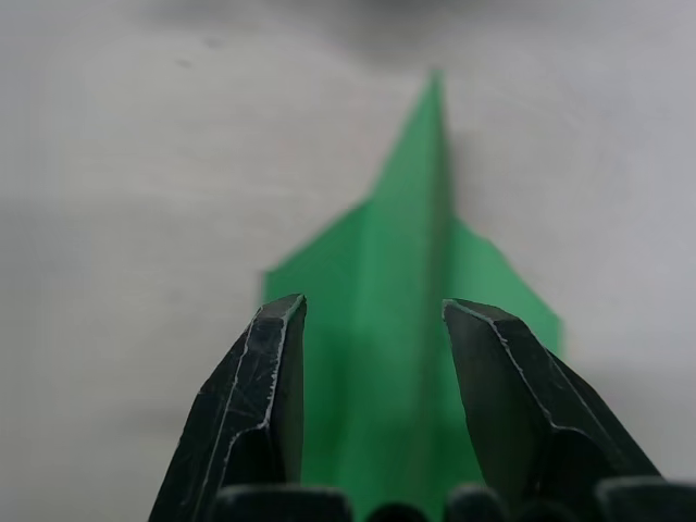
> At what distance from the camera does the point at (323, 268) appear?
It's roughly 12.8 centimeters from the lens.
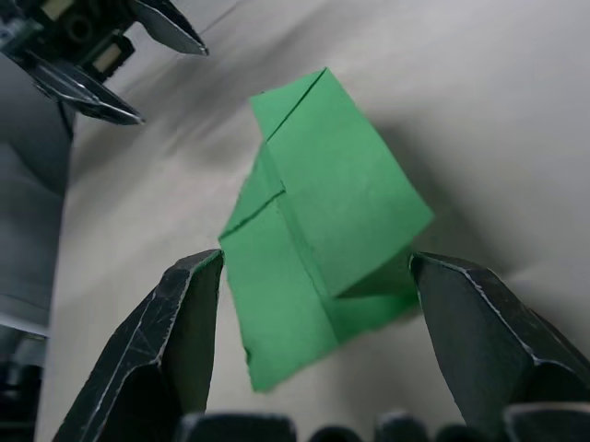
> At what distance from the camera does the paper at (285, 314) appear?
It's roughly 13.2 centimeters from the lens.
